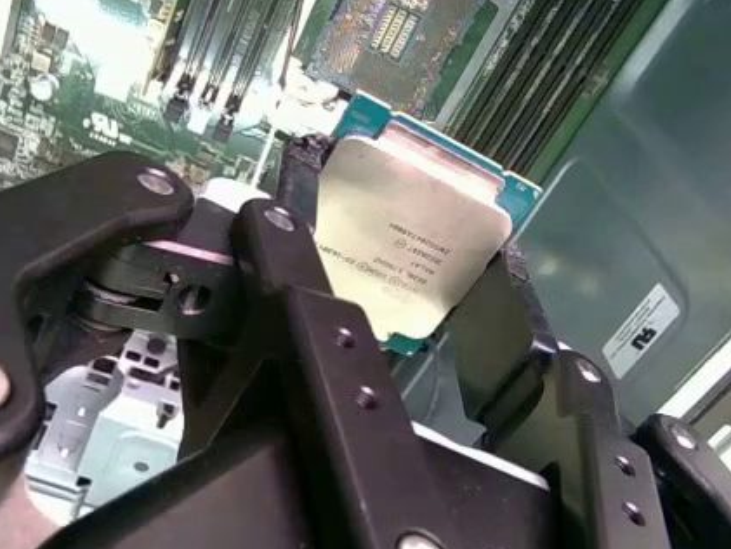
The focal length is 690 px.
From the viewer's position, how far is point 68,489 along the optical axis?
293 millimetres

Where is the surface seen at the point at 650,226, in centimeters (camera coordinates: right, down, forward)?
(9.6, -1.6, 23.5)

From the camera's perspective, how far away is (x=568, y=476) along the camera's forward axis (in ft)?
0.310

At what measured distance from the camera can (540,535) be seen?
8.5 cm

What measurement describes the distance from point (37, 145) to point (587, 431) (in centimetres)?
27.0

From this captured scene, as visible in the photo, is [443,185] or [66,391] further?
[66,391]

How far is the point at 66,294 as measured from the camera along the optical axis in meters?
0.092

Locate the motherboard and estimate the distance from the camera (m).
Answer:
(51, 85), 0.276 m

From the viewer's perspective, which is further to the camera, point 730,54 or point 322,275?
point 730,54

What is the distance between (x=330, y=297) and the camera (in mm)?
94

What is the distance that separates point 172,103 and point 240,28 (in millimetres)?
40

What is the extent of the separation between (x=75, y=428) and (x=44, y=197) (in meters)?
0.248

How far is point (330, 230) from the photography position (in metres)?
0.148

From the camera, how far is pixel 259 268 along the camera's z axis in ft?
0.324

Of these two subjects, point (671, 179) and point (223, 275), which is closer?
point (223, 275)

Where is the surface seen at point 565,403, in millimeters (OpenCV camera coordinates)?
(32, 21, 111)

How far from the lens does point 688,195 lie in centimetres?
22.3

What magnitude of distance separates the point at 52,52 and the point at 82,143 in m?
0.039

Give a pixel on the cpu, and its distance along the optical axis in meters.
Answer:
[421,228], 0.150 meters
